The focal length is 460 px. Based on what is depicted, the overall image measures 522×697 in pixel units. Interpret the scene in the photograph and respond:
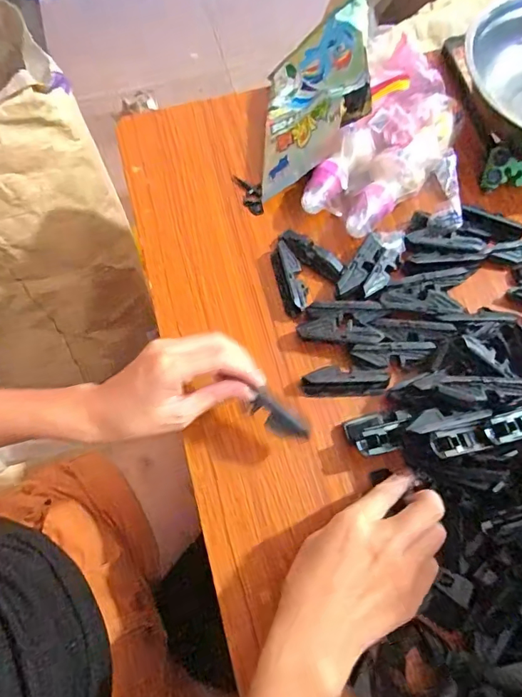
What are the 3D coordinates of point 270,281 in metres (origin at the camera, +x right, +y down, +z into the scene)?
(0.009, -0.063, 0.440)

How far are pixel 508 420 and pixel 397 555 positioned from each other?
13.7 cm

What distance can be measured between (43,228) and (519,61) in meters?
0.61

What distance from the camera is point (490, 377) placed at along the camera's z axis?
13.81 inches

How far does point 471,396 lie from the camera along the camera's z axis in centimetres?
34.4

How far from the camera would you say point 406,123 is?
417 mm

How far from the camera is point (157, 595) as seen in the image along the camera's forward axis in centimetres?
56.8

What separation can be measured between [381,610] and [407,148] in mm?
372

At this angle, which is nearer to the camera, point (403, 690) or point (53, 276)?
point (403, 690)

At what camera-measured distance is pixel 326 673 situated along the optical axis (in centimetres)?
25.6

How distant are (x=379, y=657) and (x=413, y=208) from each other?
0.38m

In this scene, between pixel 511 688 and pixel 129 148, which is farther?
pixel 129 148

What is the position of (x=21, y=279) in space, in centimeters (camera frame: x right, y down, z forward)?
(-35.9, -10.3, 69.4)

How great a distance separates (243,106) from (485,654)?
1.736ft

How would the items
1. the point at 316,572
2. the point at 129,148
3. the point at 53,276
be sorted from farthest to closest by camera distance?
the point at 53,276 > the point at 129,148 > the point at 316,572

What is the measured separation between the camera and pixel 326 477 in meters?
0.37

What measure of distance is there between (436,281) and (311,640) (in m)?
0.30

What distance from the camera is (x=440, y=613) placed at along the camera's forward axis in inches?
12.79

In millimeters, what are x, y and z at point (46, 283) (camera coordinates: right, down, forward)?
(-326, -98, 704)

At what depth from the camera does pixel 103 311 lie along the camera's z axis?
75.7 cm

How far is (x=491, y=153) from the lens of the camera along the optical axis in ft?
1.47

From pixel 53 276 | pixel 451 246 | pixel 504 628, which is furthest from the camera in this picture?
pixel 53 276

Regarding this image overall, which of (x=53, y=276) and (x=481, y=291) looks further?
(x=53, y=276)
